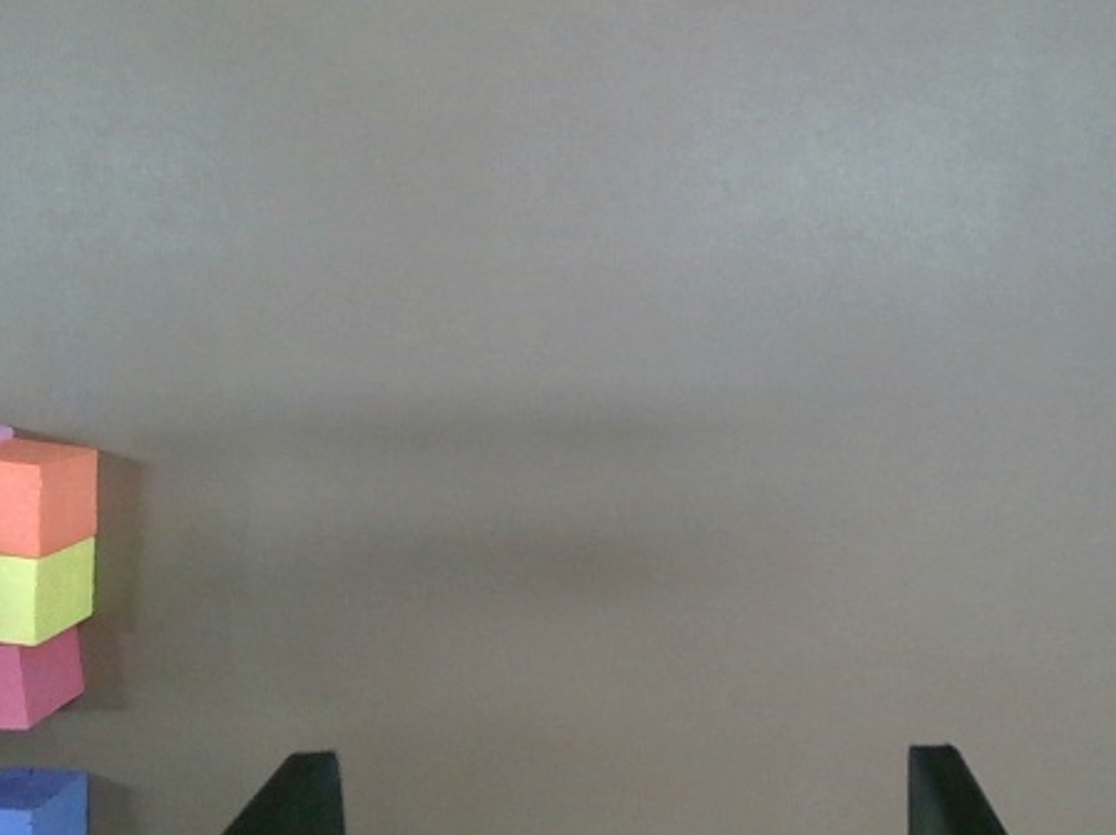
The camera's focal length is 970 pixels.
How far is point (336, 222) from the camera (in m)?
0.637
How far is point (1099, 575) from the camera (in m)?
0.658
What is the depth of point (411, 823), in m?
0.701
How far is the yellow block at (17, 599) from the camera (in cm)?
63.9
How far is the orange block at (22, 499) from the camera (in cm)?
65.5
